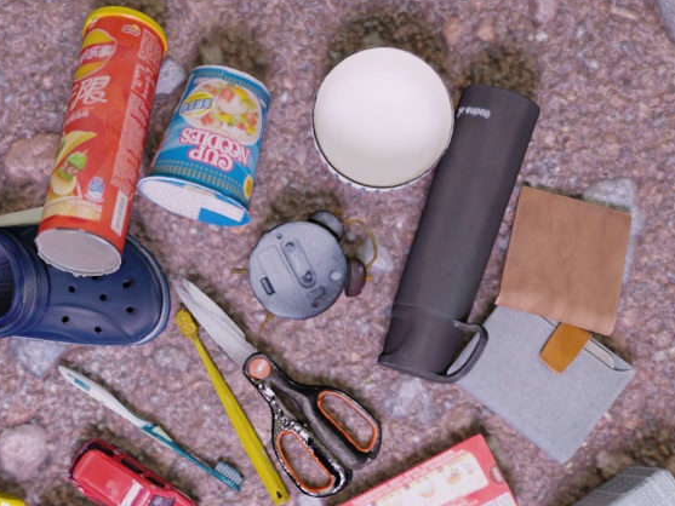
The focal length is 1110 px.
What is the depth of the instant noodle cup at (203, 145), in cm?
92.7
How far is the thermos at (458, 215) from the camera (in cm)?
92.8
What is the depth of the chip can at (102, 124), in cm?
89.9
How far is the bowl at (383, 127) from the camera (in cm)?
93.4
